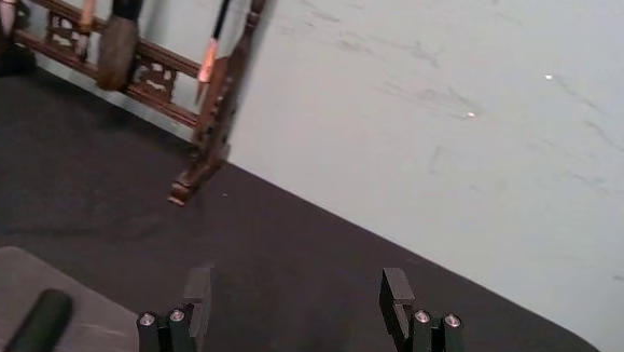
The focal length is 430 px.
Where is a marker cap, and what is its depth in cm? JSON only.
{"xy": [26, 347], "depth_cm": 20.4}
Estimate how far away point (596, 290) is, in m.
0.378
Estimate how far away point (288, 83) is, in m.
0.407
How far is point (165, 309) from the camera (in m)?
0.271
